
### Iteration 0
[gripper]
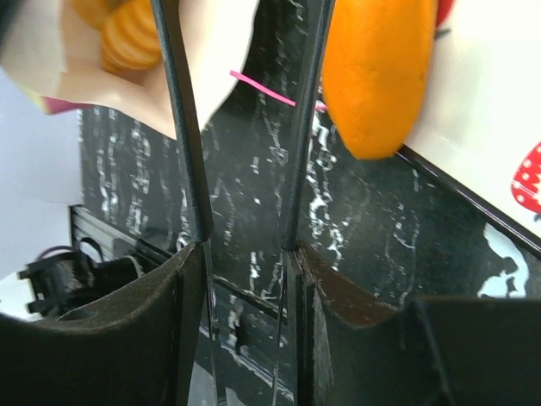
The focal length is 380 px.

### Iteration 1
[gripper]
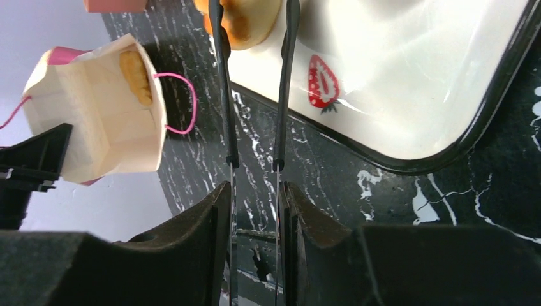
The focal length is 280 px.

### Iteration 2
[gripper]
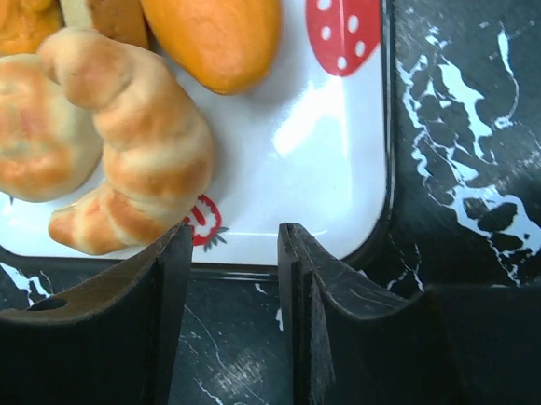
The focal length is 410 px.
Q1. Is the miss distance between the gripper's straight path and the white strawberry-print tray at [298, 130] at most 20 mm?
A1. no

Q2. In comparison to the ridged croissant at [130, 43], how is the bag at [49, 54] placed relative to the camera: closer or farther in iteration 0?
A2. closer

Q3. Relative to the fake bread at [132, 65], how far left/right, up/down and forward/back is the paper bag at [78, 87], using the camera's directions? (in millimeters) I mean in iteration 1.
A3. 44 mm to the left, 54 mm down, 68 mm back

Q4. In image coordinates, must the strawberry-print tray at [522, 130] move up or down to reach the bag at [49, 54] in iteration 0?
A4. up

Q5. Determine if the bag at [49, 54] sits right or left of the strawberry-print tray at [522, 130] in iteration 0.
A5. left

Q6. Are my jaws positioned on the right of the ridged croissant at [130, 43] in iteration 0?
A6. yes

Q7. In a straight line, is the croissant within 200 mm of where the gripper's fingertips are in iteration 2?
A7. yes

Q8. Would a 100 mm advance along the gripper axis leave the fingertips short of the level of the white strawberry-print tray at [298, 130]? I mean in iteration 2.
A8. no

